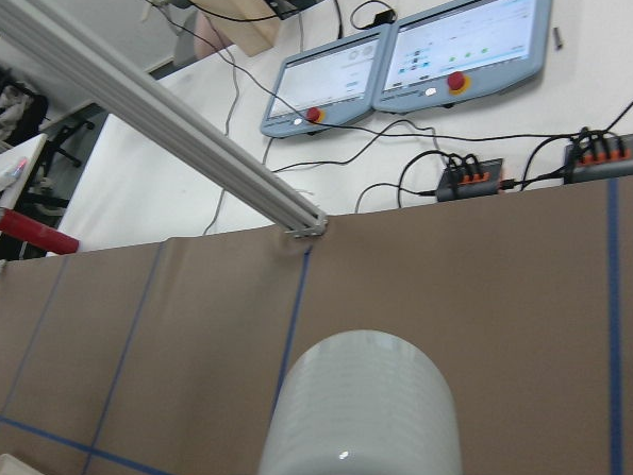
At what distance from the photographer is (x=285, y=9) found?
1326mm

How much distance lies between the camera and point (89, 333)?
1.03m

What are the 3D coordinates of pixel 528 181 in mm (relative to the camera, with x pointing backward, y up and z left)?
(-671, 77, -288)

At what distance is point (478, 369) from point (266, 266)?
1.241ft

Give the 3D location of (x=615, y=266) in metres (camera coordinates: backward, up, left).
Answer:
(-0.491, -0.029, -0.297)

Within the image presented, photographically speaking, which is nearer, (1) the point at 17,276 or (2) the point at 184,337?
(2) the point at 184,337

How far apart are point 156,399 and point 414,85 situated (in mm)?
697

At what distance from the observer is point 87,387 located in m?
0.95

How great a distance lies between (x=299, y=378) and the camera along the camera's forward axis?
18.5cm

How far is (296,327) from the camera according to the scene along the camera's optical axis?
0.70 metres

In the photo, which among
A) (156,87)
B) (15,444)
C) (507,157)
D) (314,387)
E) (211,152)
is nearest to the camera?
(314,387)

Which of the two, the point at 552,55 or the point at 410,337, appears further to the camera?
the point at 552,55

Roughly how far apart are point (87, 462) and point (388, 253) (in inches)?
25.46

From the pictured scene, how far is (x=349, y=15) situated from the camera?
1137mm

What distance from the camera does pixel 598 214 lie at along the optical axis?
1.710 ft

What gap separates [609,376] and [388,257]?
285 mm

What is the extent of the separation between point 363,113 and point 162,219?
61.7 centimetres

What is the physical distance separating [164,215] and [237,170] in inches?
28.36

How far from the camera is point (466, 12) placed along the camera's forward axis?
87.3 cm

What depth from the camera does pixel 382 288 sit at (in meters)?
0.64

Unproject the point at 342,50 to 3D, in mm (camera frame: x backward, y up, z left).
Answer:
(-1052, 402, -55)

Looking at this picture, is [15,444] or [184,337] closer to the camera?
[184,337]

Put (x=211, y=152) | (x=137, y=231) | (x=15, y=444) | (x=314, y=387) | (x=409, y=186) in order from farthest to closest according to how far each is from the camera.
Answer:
1. (x=137, y=231)
2. (x=15, y=444)
3. (x=409, y=186)
4. (x=211, y=152)
5. (x=314, y=387)
